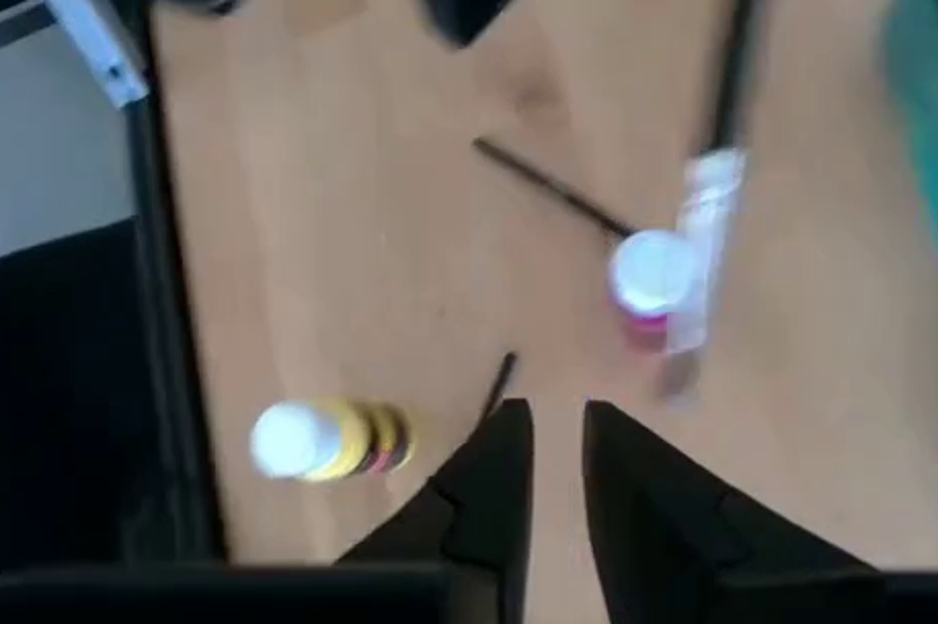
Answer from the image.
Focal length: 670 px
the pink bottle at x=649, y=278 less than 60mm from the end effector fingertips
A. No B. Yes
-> A
